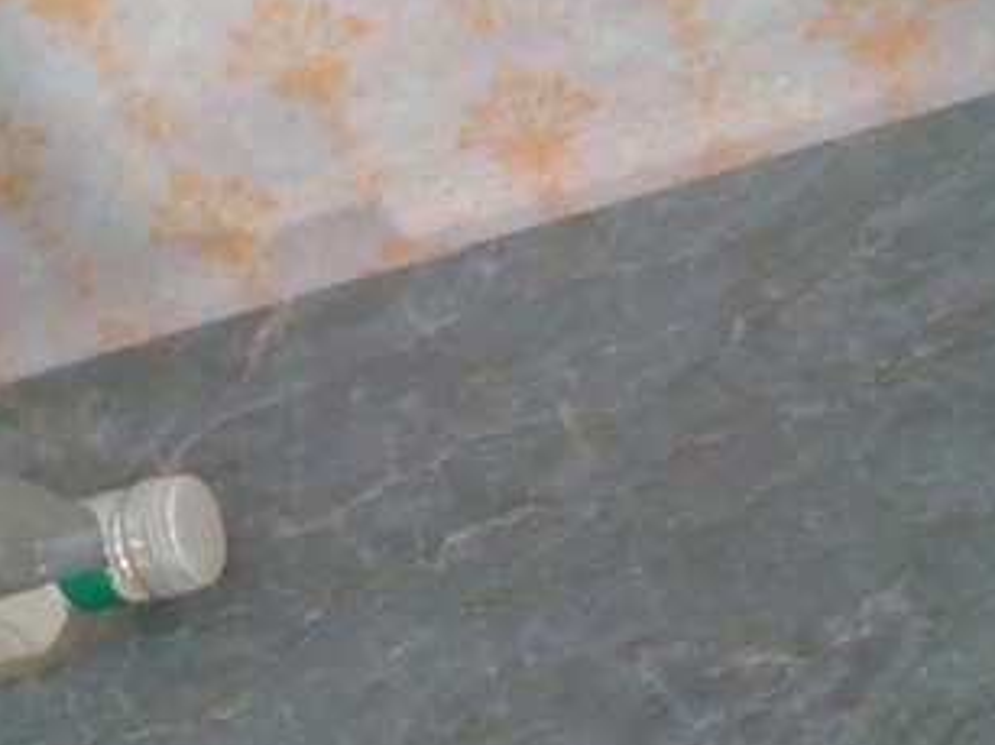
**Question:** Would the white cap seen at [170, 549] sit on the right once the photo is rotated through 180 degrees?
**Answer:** yes

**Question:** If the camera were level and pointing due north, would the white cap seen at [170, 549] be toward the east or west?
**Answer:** west

